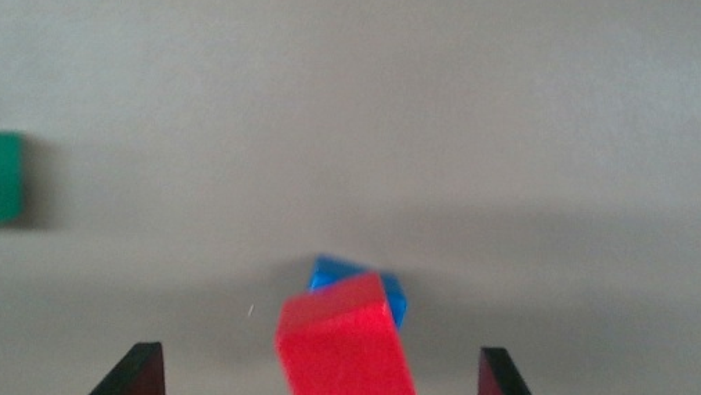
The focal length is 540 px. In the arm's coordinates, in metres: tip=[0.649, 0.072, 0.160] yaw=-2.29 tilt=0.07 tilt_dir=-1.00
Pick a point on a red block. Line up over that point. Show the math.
Red block: pixel (345, 354)
Going straight down, the gripper lands at: (336, 254)
Gap right in the picture ≈ 0.005 m
Gap up in the picture ≈ -0.019 m
Picture right, in the arm's axes = (cos(yaw), sin(yaw)) = (cos(-2.29), sin(-2.29)) = (-0.659, -0.752)
Picture up, in the arm's axes = (-sin(yaw), cos(yaw)) = (0.752, -0.659)
Move = gap right × picture right + gap up × picture up = 0.005 × (-0.659, -0.752) + (-0.019) × (0.752, -0.659) = (-0.018, 0.009) m
Goal = tip + move = (0.649, 0.072) + (-0.018, 0.009) = (0.631, 0.081) m
Length of the move = √((-0.018)² + 0.009²) = 0.02012 m
Lined up already (within 0.02 m)? 0.02012 ≥ 0.02, so no
